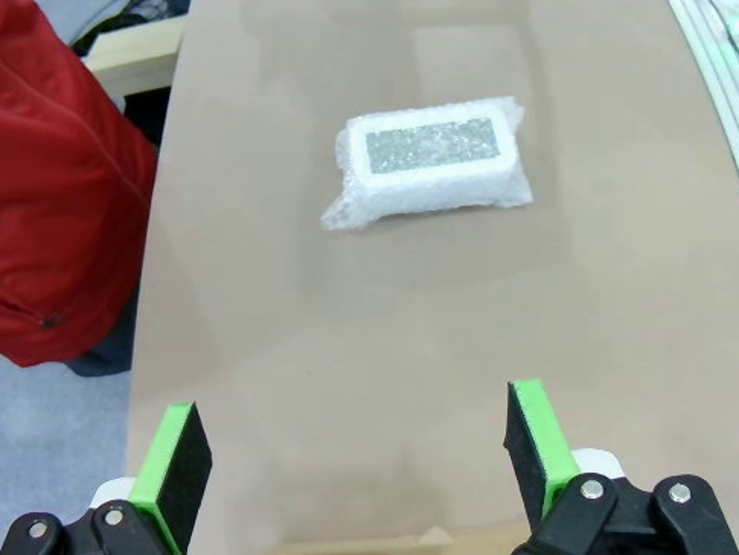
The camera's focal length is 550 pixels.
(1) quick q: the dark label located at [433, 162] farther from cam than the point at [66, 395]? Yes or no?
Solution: no
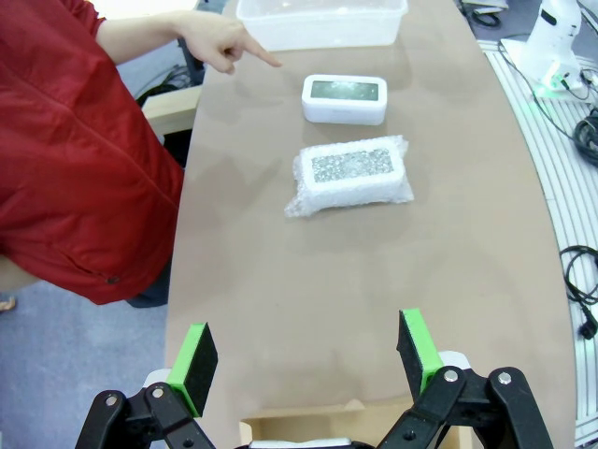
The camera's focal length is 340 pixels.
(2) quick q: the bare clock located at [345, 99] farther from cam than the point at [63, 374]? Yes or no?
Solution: no
